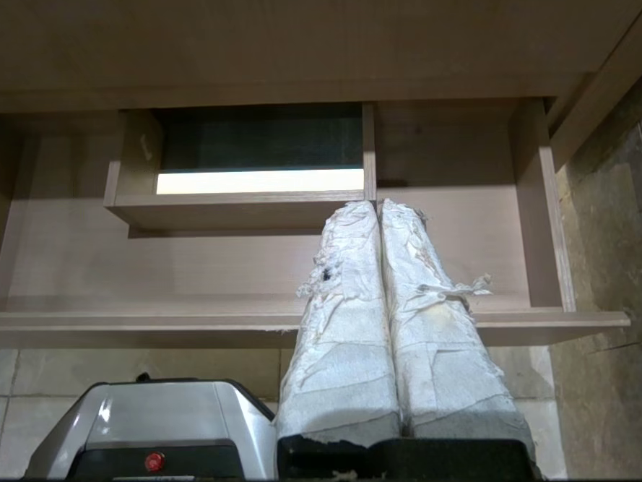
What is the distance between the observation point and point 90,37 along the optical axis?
0.53 meters

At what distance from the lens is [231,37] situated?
0.53 metres

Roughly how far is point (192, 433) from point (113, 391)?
14.2 cm

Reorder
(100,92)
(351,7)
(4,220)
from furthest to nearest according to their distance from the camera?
(4,220), (100,92), (351,7)

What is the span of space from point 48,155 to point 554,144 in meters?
0.85

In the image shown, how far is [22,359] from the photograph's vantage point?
0.97 metres

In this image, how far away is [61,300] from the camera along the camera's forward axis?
2.472 feet

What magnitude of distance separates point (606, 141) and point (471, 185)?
0.20 m

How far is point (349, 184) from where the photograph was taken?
80.7 centimetres

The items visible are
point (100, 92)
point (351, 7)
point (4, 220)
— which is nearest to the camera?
point (351, 7)

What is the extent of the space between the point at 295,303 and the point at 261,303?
54 mm

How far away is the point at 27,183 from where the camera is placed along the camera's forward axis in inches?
32.15

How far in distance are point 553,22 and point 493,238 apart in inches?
13.00

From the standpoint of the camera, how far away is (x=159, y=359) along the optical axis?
0.91 meters

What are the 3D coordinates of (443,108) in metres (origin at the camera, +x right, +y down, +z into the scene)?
(0.204, -0.217, 0.758)

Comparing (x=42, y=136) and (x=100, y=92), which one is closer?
(x=100, y=92)

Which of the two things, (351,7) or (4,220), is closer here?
(351,7)

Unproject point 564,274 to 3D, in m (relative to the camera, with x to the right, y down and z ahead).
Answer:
(0.320, 0.045, 0.594)

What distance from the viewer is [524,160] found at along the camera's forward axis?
0.71 m

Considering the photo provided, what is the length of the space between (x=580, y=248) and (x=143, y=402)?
74.0 centimetres

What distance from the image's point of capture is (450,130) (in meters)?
0.79

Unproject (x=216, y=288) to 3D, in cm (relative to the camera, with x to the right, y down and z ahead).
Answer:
(-16.3, 7.6, 73.8)
